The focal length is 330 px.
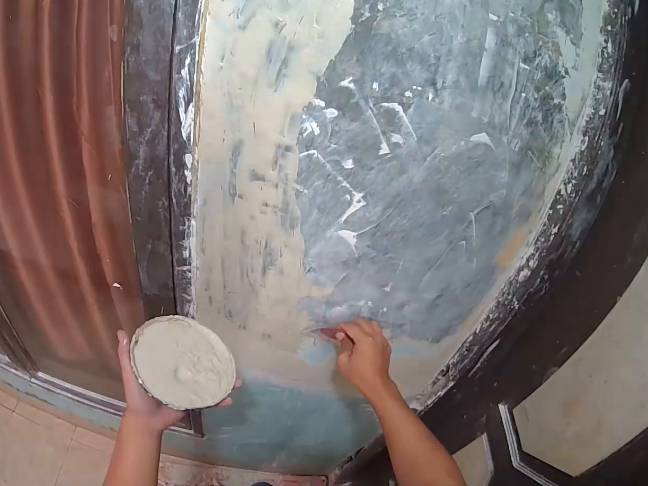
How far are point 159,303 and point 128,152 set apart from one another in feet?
1.022

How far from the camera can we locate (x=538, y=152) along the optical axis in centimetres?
41.8

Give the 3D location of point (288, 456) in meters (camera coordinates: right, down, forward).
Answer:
(-0.100, 0.826, 1.064)

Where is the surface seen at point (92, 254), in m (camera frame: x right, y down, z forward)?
(-0.696, 0.031, 0.808)

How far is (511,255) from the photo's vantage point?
1.757 ft

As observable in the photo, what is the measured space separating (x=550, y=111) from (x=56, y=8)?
924 millimetres

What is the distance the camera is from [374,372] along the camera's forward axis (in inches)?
19.16

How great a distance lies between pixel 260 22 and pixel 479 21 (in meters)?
0.279

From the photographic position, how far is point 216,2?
291 millimetres

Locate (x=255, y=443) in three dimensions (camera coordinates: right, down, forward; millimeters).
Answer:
(-212, 716, 983)

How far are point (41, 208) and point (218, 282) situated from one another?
73.8 cm

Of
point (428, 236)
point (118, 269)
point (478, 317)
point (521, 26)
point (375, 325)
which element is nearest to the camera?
point (521, 26)

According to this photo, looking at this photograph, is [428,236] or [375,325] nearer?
[428,236]

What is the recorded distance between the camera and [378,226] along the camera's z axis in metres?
0.488

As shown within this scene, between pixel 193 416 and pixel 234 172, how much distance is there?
0.832 metres

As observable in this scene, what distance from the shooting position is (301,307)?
57.9 centimetres

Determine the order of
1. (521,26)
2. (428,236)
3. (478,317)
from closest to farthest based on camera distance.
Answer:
(521,26) < (428,236) < (478,317)

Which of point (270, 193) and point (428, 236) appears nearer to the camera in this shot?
point (270, 193)

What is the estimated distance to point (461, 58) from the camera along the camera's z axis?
0.344 metres

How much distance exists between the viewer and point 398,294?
57.0 centimetres

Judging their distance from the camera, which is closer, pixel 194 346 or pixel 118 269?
pixel 194 346

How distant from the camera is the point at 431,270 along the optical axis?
542mm

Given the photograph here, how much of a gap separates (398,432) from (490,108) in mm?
477
